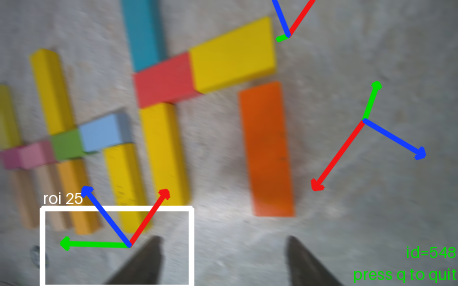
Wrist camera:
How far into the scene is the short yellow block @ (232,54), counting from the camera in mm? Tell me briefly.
Close to 116mm.
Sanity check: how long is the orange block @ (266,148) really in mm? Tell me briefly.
I'd put the orange block @ (266,148) at 88mm.
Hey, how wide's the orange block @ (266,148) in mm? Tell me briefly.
About 29mm, judging by the image.
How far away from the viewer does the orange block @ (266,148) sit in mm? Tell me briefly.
Roughly 113mm.
